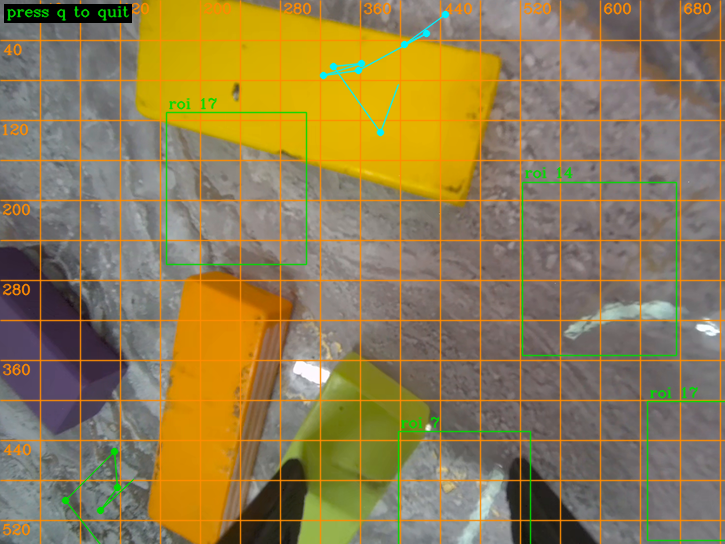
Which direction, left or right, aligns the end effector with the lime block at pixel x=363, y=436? Left.
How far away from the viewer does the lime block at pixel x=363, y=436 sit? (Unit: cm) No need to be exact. 9 centimetres.
